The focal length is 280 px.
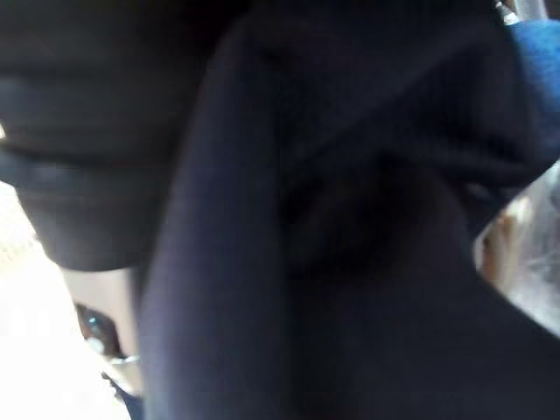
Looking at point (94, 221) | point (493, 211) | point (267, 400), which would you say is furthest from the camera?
point (493, 211)

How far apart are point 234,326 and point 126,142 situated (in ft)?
0.151

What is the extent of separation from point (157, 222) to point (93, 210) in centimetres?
1.5

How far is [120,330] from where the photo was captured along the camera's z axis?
3.55 inches

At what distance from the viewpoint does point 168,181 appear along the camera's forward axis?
2.61 inches

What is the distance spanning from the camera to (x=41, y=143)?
6.2 centimetres

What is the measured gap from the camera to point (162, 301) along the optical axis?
5.3 cm

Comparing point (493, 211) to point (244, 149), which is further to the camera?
point (493, 211)

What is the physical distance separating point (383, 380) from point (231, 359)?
0.030 metres

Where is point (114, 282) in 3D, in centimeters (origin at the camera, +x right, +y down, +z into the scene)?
(-4.2, 1.6, 7.7)

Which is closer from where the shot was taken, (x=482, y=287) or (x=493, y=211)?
(x=482, y=287)

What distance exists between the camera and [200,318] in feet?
0.164

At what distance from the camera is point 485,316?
0.203ft

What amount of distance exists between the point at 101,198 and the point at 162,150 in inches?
0.73

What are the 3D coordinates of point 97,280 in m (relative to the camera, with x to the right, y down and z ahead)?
(-0.047, 0.016, 0.077)

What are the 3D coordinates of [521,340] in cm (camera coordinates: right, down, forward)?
(5.4, 2.5, 5.9)

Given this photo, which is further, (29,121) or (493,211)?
(493,211)

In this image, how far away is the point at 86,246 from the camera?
72 millimetres

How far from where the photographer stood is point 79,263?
75 mm

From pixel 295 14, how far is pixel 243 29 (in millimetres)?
13

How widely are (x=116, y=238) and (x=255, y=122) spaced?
46mm

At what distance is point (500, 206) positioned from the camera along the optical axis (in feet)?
0.318

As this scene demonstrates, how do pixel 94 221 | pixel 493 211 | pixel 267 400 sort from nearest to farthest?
pixel 267 400 < pixel 94 221 < pixel 493 211
